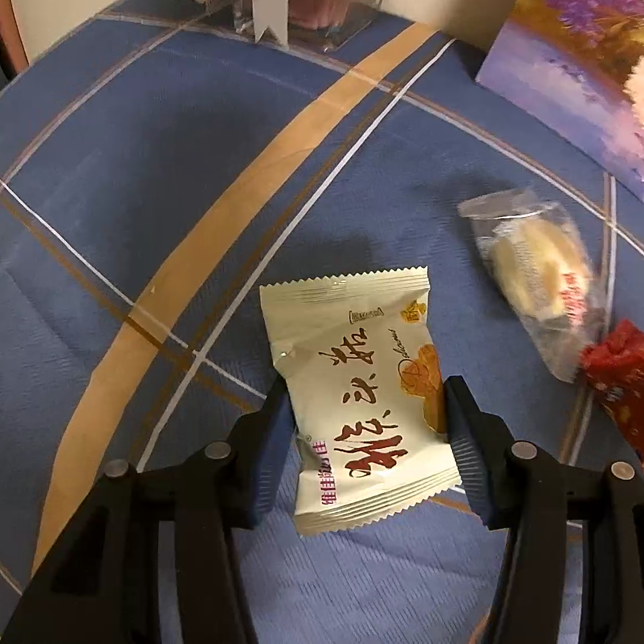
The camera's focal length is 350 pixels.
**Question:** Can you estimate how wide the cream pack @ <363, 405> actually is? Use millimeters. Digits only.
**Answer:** 50

